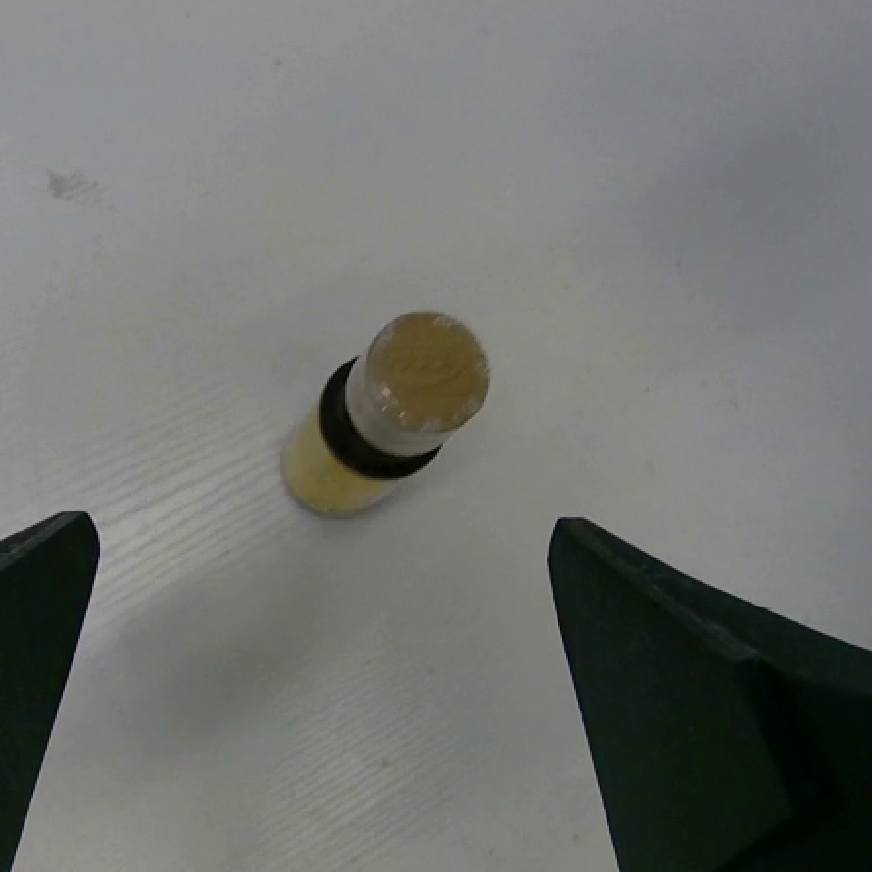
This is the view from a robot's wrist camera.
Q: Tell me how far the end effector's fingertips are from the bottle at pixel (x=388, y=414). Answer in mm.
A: 32 millimetres.
